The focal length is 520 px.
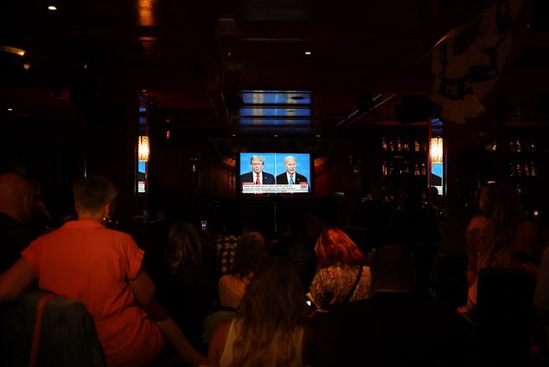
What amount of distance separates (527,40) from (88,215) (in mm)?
5365

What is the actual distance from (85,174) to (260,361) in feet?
20.3

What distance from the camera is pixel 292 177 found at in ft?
48.2

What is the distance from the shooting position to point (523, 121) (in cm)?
1134

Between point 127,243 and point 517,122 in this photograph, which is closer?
point 127,243

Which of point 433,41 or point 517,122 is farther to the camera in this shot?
point 517,122

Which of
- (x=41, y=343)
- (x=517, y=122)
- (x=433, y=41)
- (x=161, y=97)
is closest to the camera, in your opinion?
(x=41, y=343)

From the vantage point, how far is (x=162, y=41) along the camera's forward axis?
6.20m

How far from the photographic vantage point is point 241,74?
772cm

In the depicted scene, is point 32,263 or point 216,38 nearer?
point 32,263

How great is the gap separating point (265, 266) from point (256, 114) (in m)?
9.85

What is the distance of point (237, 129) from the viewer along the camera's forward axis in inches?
558

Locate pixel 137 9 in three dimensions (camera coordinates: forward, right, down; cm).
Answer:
(500, -133, -169)

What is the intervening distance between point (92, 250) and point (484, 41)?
2226 millimetres

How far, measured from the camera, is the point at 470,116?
283cm

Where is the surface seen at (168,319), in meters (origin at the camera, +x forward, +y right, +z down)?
(2.40, -0.50, 0.63)

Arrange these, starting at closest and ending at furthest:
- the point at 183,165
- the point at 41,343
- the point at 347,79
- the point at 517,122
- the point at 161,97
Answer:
1. the point at 41,343
2. the point at 347,79
3. the point at 161,97
4. the point at 517,122
5. the point at 183,165

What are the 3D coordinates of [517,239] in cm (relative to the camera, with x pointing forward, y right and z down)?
(332, 156, 36)

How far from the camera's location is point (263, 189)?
1461 cm

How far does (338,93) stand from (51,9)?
4932 millimetres

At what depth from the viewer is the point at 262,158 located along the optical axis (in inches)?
576

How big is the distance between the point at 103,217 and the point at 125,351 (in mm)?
571

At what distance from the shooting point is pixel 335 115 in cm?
1198
